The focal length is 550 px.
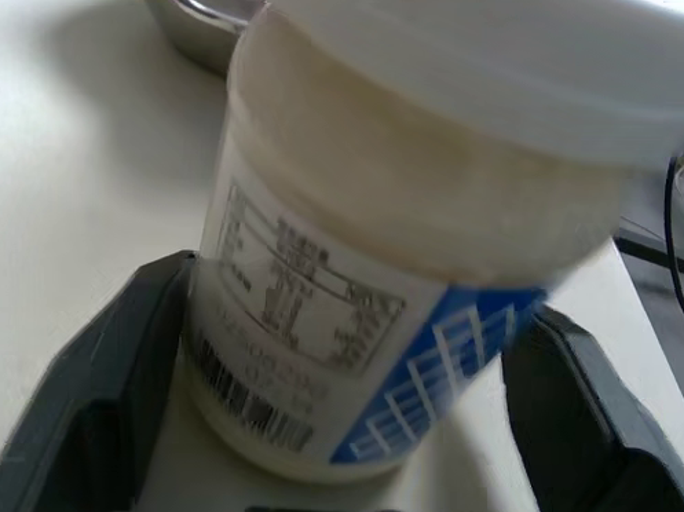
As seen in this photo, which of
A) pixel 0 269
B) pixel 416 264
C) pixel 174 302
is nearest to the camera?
pixel 416 264

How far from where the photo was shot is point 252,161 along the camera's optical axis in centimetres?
6.4

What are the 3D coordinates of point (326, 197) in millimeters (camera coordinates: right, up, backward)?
(-2, 6, -60)

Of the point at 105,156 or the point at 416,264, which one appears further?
the point at 105,156

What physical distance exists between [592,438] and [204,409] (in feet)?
0.20

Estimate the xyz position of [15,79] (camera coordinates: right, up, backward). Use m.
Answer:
(-0.100, 0.054, -0.157)

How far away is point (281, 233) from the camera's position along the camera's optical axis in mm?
66

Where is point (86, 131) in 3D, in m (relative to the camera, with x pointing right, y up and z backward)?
(-0.073, 0.036, -0.149)

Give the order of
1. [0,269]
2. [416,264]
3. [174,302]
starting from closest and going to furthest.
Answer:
[416,264] → [174,302] → [0,269]

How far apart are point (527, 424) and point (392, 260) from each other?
0.157ft

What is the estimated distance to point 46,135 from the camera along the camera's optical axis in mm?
144

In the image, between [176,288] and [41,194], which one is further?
[41,194]

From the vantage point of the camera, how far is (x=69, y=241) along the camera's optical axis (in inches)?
4.81

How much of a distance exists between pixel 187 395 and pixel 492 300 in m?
0.06

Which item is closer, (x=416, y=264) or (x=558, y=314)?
(x=416, y=264)

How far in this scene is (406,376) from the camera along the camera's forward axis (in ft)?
0.25

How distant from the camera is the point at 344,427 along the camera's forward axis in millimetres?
84

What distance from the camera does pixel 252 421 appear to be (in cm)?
8.8

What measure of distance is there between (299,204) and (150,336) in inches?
1.16

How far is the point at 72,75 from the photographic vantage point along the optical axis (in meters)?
0.17

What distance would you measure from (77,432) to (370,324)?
0.04m

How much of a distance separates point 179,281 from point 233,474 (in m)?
0.04

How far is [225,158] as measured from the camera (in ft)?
0.22
